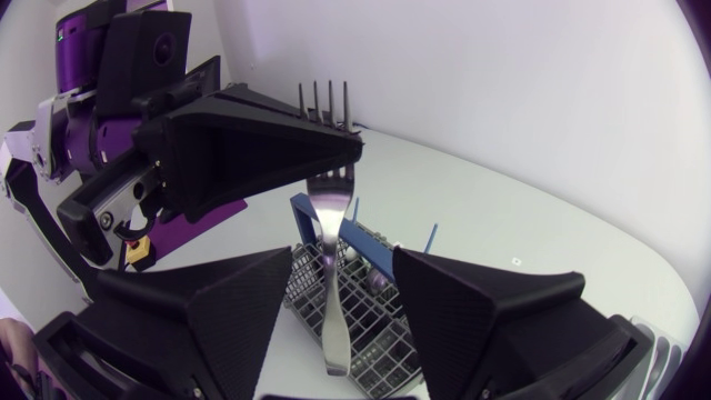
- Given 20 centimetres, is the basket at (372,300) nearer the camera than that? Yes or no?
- No.
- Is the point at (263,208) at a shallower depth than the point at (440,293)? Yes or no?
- No.
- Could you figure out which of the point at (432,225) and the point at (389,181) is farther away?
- The point at (389,181).
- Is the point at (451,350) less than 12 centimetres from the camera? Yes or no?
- Yes.
